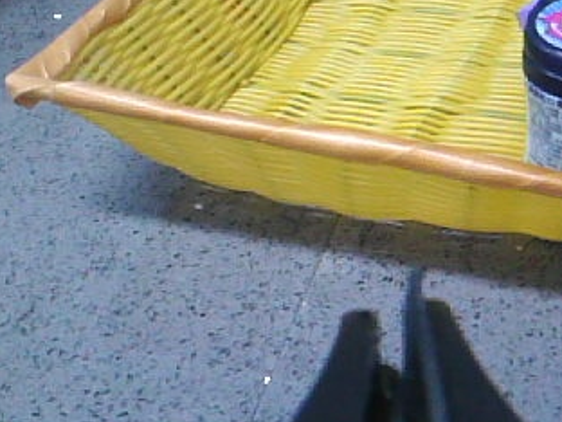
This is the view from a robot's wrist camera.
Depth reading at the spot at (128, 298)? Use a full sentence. The camera is separated from the spot at (128, 298) by 13.9 inches.
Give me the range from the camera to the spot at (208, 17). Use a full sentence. The camera is separated from the spot at (208, 17) by 17.2 inches.
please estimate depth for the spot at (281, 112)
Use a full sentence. The camera depth at the spot at (281, 112) is 16.4 inches.
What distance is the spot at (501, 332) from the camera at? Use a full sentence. The spot at (501, 332) has a depth from the camera of 12.4 inches.
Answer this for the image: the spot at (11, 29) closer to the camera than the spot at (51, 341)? No.
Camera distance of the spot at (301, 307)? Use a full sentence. The spot at (301, 307) sits 13.3 inches from the camera.
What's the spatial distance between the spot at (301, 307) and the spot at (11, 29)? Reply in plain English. Straight-line distance, the spot at (301, 307) to the spot at (11, 29): 11.4 inches.
